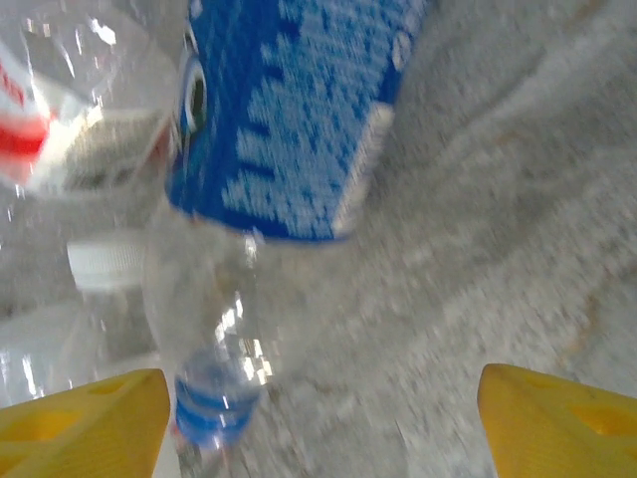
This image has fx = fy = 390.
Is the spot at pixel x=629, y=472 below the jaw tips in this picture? Yes.
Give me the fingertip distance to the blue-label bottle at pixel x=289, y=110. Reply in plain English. Measured at the fingertips, my distance to the blue-label bottle at pixel x=289, y=110 is 0.06 metres.
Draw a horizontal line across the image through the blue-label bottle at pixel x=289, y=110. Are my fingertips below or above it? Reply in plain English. The fingertips appear below the blue-label bottle at pixel x=289, y=110 in the image.
